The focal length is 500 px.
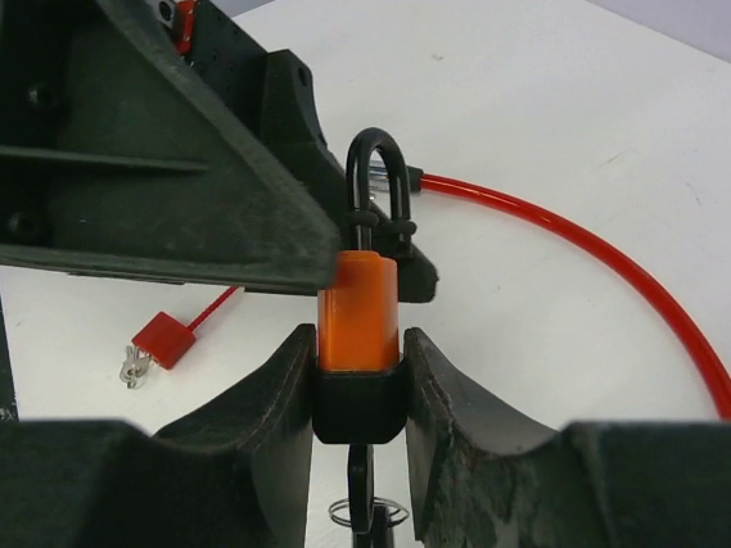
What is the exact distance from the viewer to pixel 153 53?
0.105 metres

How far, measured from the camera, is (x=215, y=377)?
0.352 meters

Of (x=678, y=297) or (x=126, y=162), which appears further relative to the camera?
(x=678, y=297)

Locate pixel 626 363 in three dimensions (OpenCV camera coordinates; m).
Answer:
(0.167, 0.058, 0.321)

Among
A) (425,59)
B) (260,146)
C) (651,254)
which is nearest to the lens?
(260,146)

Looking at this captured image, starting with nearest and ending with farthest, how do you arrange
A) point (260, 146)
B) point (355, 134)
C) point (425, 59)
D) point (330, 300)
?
point (260, 146)
point (330, 300)
point (355, 134)
point (425, 59)

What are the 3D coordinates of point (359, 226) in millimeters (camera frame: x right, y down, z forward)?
(-2, -13, 142)

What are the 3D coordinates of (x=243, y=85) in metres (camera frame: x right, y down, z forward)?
(-0.046, -0.072, 0.191)

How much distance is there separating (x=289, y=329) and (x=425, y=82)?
319mm

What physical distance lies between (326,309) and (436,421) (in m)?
0.050

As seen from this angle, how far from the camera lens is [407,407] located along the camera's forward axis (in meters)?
0.121

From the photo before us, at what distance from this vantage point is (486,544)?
0.057m

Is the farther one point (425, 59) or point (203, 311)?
point (425, 59)

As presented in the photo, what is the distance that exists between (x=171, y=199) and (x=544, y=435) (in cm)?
8.4

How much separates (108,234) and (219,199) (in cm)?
2.9

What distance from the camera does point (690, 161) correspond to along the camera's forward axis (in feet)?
1.379

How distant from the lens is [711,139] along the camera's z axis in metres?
0.433

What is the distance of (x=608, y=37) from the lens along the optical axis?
54.6cm

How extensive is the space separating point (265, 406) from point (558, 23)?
2.054ft

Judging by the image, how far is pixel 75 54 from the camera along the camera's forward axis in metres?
0.118

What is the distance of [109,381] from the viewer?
14.19 inches

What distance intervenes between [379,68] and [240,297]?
0.323 meters

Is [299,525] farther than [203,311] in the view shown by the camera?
No
